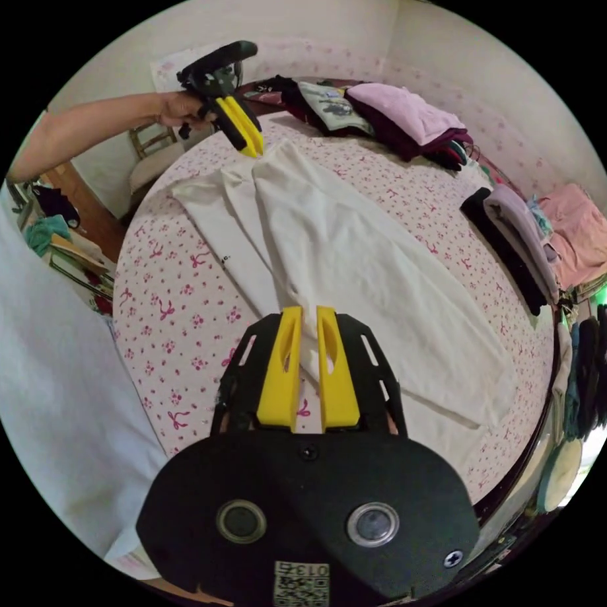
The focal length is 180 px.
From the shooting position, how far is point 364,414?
5.8 centimetres

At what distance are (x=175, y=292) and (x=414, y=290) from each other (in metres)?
0.38

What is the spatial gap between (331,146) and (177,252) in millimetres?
506

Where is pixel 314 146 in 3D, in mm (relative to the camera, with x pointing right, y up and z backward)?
(31, 448, -421)

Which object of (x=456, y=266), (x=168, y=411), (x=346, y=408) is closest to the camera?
(x=346, y=408)

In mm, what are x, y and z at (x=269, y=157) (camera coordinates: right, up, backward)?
(-88, 378, -390)

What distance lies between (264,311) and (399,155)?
0.64 meters

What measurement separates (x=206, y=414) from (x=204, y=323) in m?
0.12

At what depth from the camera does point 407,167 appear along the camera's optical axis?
0.43 metres

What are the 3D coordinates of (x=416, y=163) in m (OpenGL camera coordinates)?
(0.377, 0.473, -0.447)

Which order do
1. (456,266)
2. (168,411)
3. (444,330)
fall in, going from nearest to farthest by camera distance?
(168,411) < (444,330) < (456,266)

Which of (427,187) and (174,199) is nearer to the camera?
(174,199)

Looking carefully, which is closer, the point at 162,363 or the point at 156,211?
the point at 162,363

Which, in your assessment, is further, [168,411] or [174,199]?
[174,199]

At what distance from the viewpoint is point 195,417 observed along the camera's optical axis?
0.20 m

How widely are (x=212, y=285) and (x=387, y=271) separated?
0.878 feet

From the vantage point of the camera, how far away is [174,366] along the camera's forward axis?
0.22 m

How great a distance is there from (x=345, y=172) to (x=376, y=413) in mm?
488

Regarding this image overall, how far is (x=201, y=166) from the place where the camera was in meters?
0.38

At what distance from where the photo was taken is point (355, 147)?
0.44 meters

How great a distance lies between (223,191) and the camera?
33.5 centimetres

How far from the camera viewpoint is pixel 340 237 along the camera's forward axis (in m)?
0.29

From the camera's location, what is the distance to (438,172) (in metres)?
0.45
